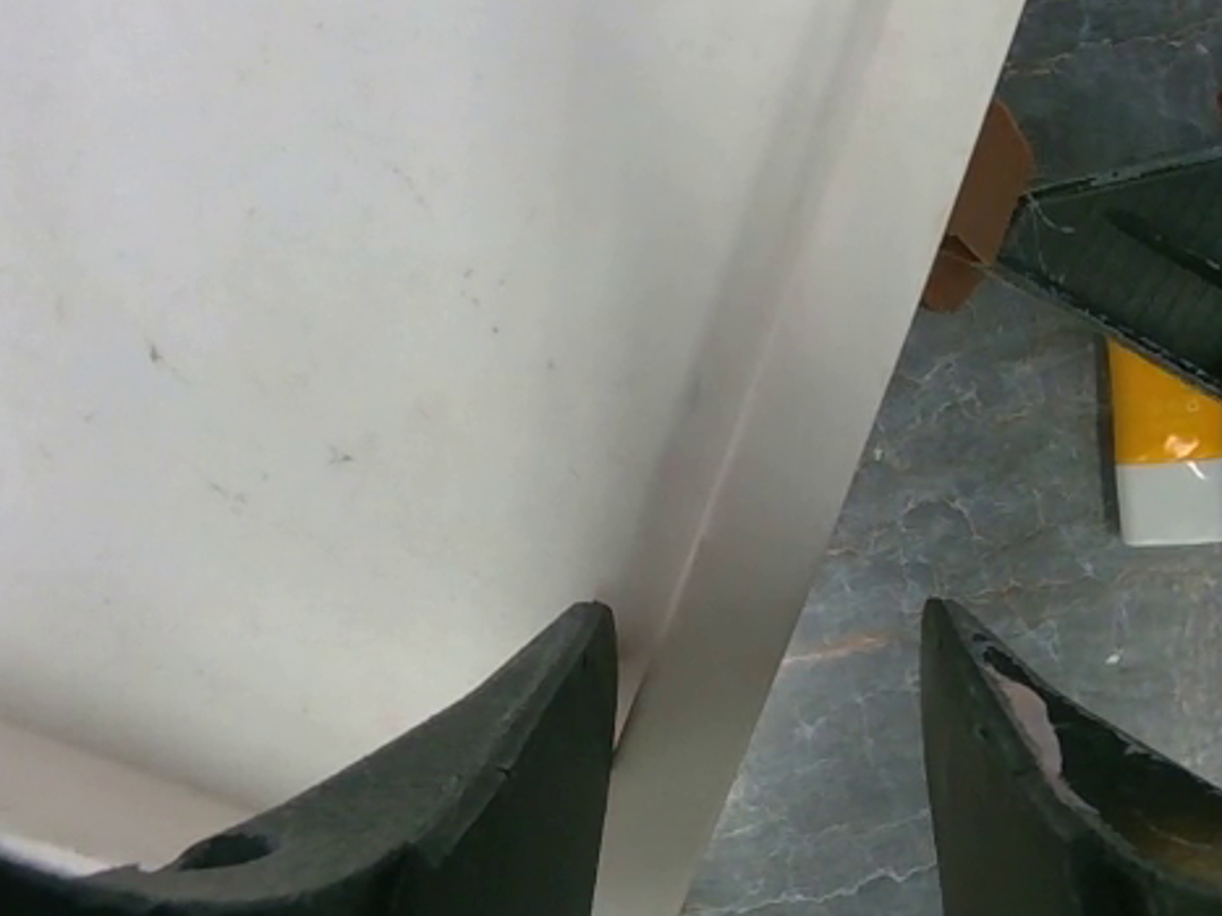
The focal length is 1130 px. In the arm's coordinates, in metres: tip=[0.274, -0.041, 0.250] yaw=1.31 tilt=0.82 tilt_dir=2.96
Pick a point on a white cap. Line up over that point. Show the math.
White cap: at (1176, 506)
Going straight down, the gripper lands at: (764, 623)
Error right in the picture ≈ 0.112 m
Error up in the picture ≈ -0.002 m
Picture right, in the arm's axes = (cos(yaw), sin(yaw)) = (cos(1.31), sin(1.31)) = (0.258, 0.966)
Picture up, in the arm's axes = (-sin(yaw), cos(yaw)) = (-0.966, 0.258)
Move = error right × picture right + error up × picture up = 0.112 × (0.258, 0.966) + (-0.002) × (-0.966, 0.258) = (0.031, 0.108) m
Goal = tip + move = (0.274, -0.041) + (0.031, 0.108) = (0.305, 0.067) m
Distance to move = √(0.031² + 0.108²) = 0.112 m
Lined up to begin with (within 0.02 m)? 0.112 ≥ 0.02, so no
